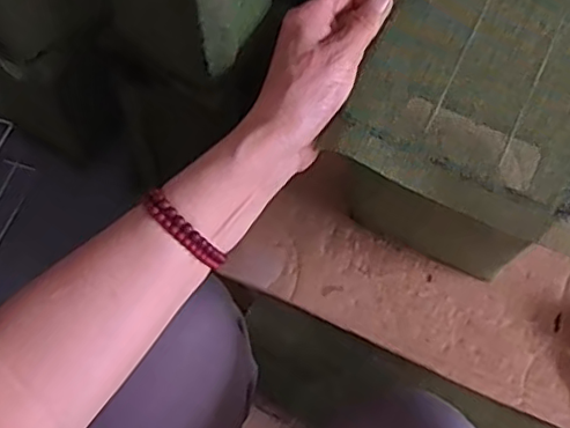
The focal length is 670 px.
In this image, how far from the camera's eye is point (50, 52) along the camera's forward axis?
2.627ft

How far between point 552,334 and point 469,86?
286 millimetres

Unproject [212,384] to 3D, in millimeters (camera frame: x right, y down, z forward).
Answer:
(-47, 108, 453)

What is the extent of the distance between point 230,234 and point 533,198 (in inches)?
6.74

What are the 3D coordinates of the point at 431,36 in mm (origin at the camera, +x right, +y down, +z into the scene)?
(89, -109, 398)

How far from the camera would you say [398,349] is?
583 millimetres

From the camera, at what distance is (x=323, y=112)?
1.259 feet

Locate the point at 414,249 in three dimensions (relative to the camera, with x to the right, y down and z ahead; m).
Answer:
(0.118, 0.029, 0.616)

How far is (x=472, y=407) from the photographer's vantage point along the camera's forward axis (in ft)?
1.978

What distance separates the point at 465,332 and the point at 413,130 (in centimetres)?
26.0

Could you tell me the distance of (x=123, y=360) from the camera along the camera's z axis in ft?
1.239

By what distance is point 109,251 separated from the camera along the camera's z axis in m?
0.366

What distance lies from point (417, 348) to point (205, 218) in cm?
27.9

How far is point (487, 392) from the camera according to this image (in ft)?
1.872

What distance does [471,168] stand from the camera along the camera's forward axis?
37.7cm

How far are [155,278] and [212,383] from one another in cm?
11.1

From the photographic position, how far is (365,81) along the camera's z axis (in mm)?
394

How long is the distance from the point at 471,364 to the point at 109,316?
1.086ft
